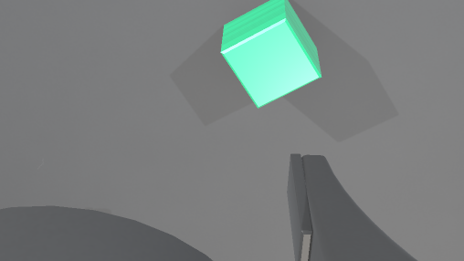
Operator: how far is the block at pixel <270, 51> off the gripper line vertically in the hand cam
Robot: up: 0.004 metres
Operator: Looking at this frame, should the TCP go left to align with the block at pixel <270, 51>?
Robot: no
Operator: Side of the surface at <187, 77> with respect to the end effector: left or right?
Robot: right
